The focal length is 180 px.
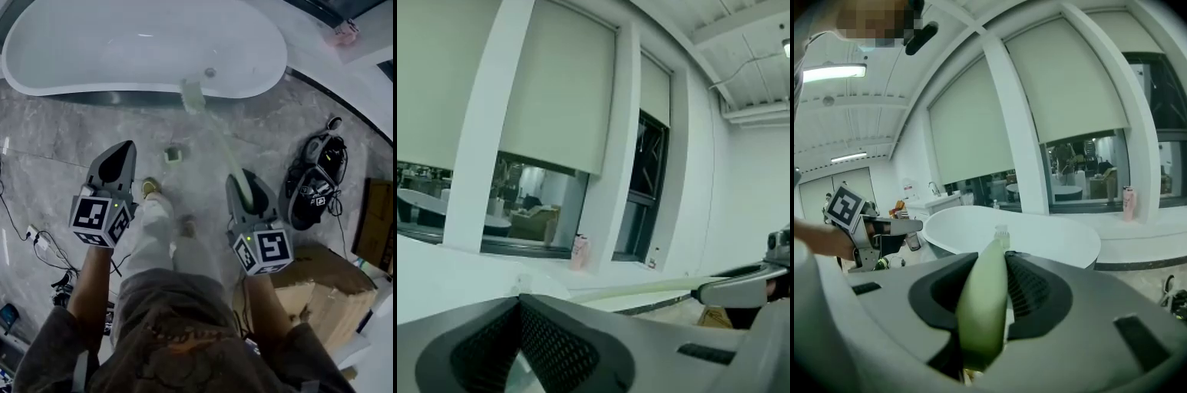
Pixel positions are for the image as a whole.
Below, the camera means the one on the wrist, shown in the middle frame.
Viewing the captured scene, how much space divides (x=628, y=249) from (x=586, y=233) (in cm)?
81.3

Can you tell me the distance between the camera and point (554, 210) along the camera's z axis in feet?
4.640

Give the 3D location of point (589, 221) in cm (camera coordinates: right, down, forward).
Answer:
(-2.3, 19.1, 141.0)

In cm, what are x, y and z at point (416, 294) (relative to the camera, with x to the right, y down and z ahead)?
(-77.4, 47.8, 49.3)

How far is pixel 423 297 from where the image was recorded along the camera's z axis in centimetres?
51.0

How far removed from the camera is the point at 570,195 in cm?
149.0

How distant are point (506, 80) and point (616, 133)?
0.841 m

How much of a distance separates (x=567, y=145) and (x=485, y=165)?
1.948 ft

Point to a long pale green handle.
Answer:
(642, 287)

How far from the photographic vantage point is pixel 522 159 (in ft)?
3.838

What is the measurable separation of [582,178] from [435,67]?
1.326 metres

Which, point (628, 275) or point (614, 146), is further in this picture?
point (628, 275)

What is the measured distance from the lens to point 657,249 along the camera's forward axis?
176.1cm

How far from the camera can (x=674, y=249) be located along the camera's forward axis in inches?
71.31

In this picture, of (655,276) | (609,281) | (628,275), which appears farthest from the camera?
(655,276)

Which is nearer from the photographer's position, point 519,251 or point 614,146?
point 519,251

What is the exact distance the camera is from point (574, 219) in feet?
5.043

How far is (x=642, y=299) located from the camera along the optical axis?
64.05 inches
